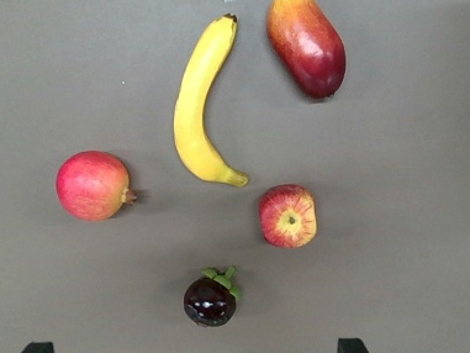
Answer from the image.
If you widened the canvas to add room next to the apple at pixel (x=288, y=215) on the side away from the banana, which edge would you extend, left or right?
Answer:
right
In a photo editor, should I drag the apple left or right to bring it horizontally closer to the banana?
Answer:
left
